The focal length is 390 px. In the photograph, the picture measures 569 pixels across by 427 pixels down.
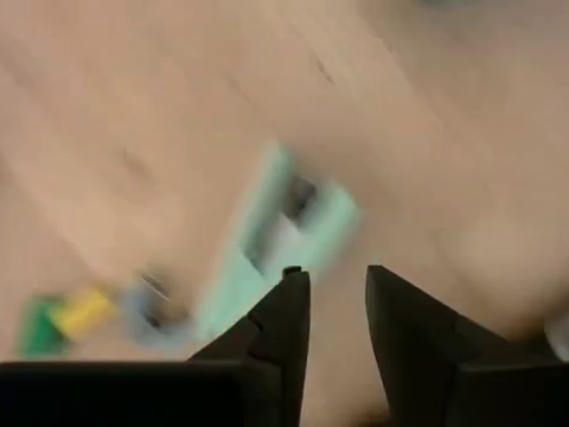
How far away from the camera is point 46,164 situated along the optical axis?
25.0 cm

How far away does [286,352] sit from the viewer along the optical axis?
0.06m

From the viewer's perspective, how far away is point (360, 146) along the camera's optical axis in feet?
0.70

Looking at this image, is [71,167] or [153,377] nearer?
[153,377]

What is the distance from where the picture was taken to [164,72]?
226mm

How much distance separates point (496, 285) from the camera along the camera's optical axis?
21.3 centimetres

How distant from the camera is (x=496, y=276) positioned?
212mm

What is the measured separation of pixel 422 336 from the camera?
6.5cm

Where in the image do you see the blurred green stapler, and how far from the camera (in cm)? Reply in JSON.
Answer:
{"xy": [273, 242], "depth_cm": 23.2}

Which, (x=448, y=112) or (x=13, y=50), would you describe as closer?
(x=448, y=112)

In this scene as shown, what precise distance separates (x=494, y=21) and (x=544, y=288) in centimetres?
14.7

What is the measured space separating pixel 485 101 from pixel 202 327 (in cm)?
21.4

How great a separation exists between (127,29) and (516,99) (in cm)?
22.0

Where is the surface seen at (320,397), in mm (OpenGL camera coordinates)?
(23, -118, -243)

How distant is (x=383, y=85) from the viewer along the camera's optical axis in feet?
0.68

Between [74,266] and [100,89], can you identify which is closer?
[100,89]

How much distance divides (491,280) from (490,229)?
0.03 meters

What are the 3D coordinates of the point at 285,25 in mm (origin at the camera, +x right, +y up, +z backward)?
(1, 103, -210)
